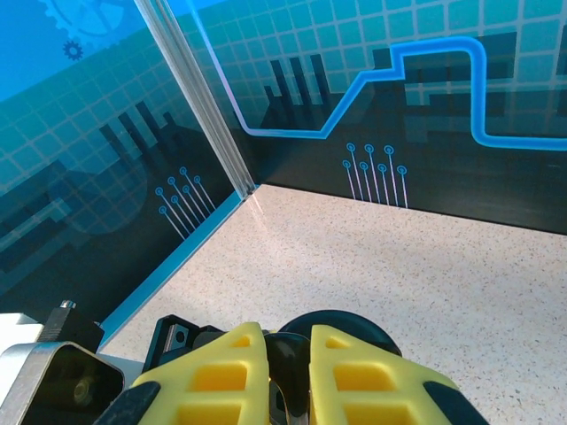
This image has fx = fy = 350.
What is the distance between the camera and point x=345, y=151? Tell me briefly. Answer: Point x=345, y=151 is at a depth of 64.9 cm.
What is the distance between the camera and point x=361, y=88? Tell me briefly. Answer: Point x=361, y=88 is at a depth of 54.3 cm.
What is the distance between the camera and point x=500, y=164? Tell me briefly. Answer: Point x=500, y=164 is at a depth of 49.1 cm.
